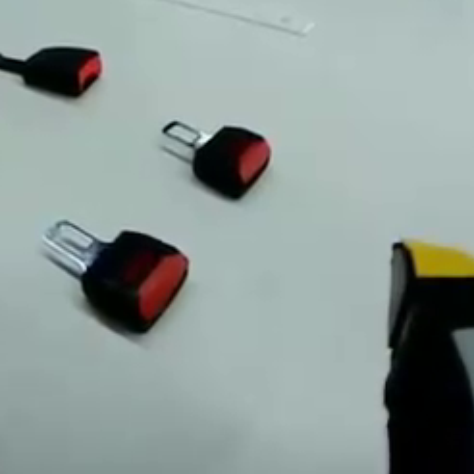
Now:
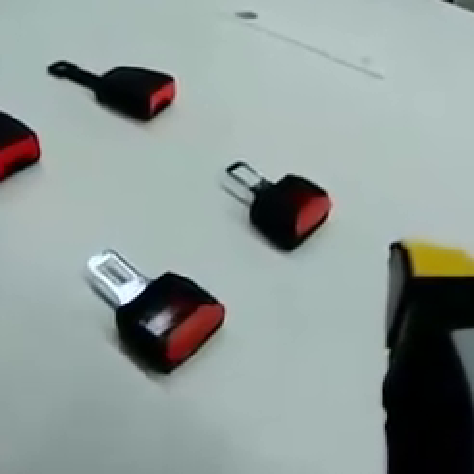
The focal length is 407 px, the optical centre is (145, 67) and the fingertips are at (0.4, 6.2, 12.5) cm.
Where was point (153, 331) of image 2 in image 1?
[122, 292]
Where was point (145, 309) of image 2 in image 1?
[109, 271]
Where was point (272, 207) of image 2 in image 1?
[213, 159]
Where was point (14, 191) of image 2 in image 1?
out of view
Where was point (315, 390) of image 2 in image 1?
[291, 326]
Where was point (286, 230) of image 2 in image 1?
[231, 179]
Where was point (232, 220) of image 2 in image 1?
[175, 176]
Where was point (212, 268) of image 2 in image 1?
[165, 222]
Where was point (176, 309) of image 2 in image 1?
[140, 266]
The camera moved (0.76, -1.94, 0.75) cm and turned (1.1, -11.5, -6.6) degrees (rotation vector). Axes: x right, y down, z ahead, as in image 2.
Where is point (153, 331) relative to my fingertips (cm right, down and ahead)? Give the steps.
Match in image 1: (122, 292)
Lens distortion: too large to triangulate
Depth ≈ 18.2 cm
Right of the camera ≈ 0.4 cm
Down from the camera ≈ 14.0 cm
Offset = (right, down, depth) - fingertips = (0.4, 14.0, 18.2) - (0.4, 6.2, 12.5) = (0.0, 7.8, 5.7) cm
If I closed now, would that point be between the fingertips? no
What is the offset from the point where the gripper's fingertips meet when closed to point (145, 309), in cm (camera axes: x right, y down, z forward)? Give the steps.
Match in image 1: (109, 271)
Lens distortion: too large to triangulate
Depth ≈ 19.4 cm
Right of the camera ≈ 0.0 cm
Down from the camera ≈ 13.2 cm
Offset = (right, down, depth) - fingertips = (0.0, 13.2, 19.4) - (0.4, 6.2, 12.5) = (-0.4, 7.0, 6.9) cm
If I closed now, would that point be between the fingertips? no
